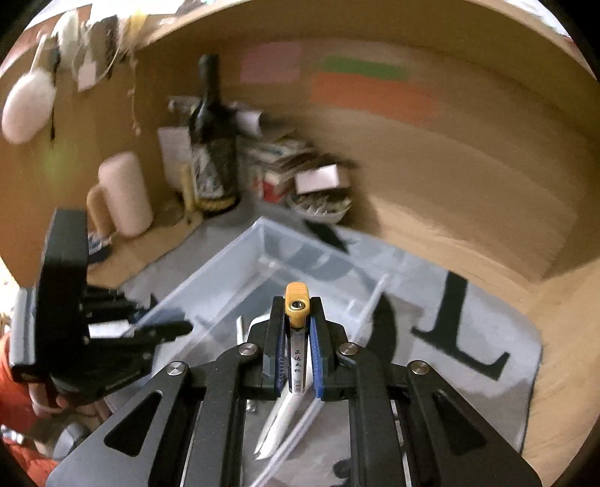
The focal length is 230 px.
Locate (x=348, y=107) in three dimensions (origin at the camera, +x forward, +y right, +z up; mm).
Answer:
(330, 92, 238)

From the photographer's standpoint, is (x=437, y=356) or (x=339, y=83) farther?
(x=339, y=83)

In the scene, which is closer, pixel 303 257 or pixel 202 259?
pixel 303 257

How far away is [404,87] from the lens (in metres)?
0.259

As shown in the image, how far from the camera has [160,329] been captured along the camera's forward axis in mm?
170

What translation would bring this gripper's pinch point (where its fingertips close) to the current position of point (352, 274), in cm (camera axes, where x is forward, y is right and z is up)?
(11.6, 6.3, 0.9)

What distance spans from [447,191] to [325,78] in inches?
10.99

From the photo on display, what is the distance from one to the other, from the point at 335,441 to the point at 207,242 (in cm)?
32.4

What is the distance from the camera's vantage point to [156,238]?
379 mm

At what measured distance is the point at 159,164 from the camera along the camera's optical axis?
1.347ft

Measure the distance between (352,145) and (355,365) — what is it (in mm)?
379

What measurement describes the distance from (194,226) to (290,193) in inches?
7.39

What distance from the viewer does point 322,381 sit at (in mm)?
65

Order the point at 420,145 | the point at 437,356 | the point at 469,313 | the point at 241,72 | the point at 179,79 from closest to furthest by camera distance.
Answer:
the point at 437,356
the point at 469,313
the point at 420,145
the point at 179,79
the point at 241,72

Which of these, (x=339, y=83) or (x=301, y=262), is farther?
(x=339, y=83)

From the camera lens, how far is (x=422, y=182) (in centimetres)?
32.9

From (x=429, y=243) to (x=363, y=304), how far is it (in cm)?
21.6

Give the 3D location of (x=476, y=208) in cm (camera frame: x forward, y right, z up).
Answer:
(28.9, 29.9, 6.6)

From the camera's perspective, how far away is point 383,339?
247mm

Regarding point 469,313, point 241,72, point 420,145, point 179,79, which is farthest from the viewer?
point 241,72

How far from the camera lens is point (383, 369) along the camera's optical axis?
6.4cm

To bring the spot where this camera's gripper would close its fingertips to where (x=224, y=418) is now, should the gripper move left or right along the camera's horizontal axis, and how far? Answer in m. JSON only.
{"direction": "left", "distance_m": 0.019}

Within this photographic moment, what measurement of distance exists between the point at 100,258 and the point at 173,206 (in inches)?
7.89

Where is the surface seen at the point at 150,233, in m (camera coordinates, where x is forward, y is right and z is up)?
(0.387, -0.277, 0.029)

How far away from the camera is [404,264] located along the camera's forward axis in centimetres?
33.6

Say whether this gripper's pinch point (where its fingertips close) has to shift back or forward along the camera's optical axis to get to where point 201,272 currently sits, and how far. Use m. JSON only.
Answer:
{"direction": "forward", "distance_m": 0.088}

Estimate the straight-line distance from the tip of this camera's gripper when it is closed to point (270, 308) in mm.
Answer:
152
